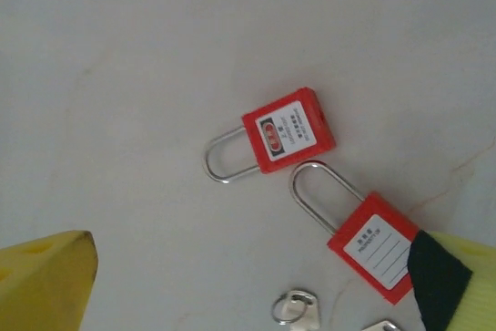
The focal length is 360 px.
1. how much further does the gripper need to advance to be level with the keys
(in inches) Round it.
3
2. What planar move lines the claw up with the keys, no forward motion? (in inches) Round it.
right: 1, down: 5
